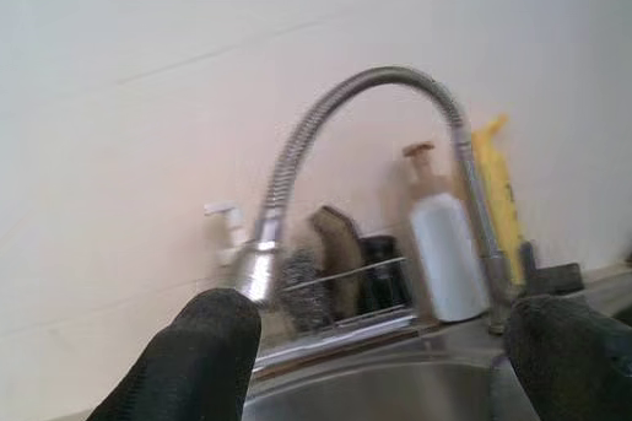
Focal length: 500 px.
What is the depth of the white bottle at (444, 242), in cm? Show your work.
Physical size ≈ 18.5 cm
Edges: (420, 144), (464, 319)
Apparent size = √((464 - 420)² + (319 - 144)²) = 180 px
Distance from the camera = focal length × physical size / apparent size = 500 × 18.5 / 180 = 51.4 cm
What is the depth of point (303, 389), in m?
0.480
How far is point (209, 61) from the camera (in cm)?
55.8
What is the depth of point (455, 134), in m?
0.444
